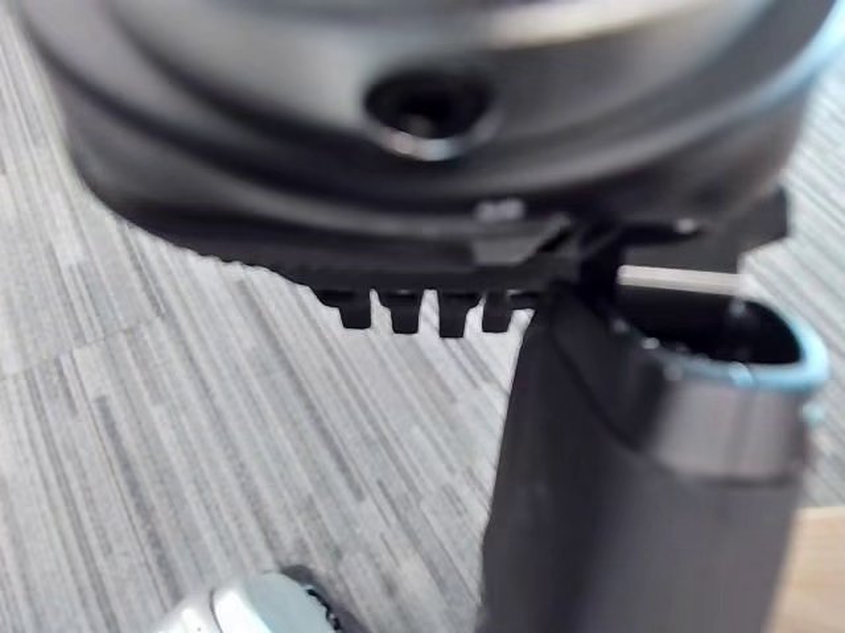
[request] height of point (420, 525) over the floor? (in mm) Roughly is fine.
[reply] 0 mm
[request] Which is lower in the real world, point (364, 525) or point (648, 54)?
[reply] Point (364, 525)
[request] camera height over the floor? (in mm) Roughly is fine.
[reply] 625 mm
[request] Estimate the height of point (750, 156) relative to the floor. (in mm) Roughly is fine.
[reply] 603 mm
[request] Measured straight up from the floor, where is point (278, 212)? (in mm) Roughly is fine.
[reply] 590 mm
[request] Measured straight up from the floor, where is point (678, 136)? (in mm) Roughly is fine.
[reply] 603 mm
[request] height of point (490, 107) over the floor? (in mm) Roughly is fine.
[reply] 601 mm
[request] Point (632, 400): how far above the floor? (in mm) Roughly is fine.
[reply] 586 mm
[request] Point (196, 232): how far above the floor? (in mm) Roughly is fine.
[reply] 584 mm
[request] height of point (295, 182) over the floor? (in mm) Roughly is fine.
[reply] 593 mm
